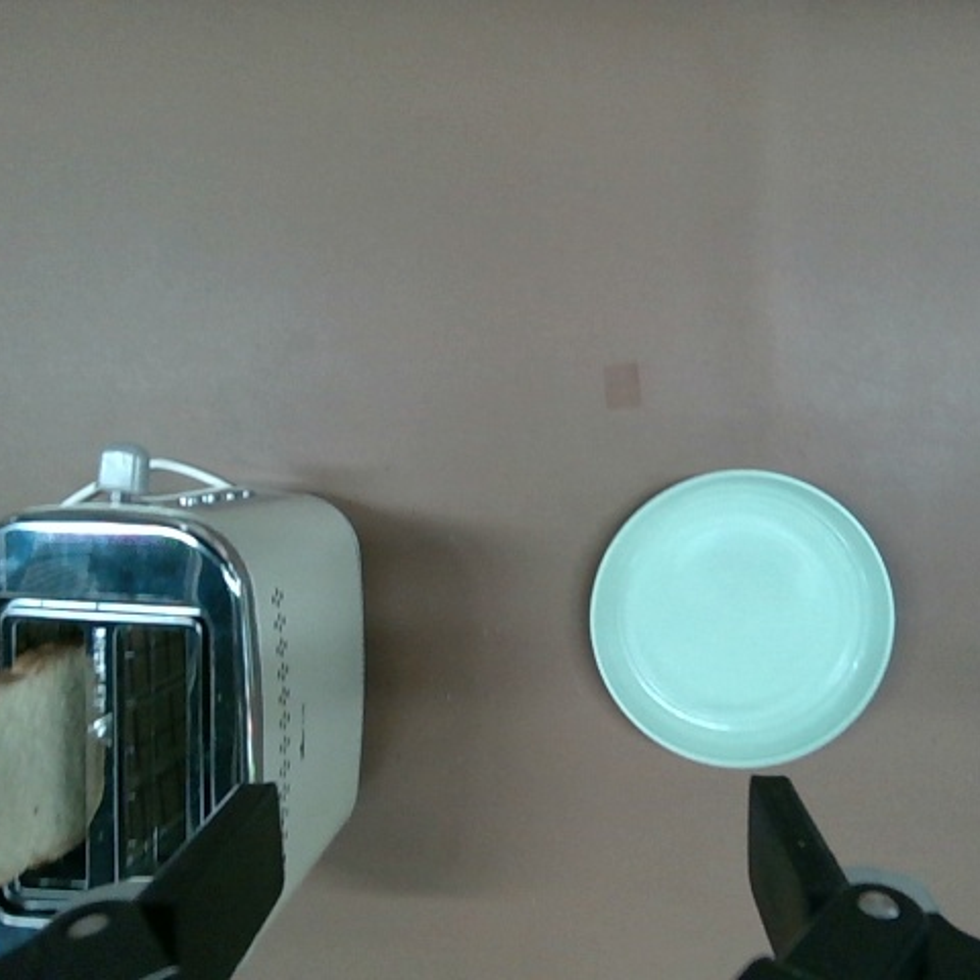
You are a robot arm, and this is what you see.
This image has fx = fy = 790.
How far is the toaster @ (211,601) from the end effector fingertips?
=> 268 millimeters
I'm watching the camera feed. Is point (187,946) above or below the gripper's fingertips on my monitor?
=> Below
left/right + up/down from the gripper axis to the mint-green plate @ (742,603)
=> Right 127 millimeters and down 42 millimeters
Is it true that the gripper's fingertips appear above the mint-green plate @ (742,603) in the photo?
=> No
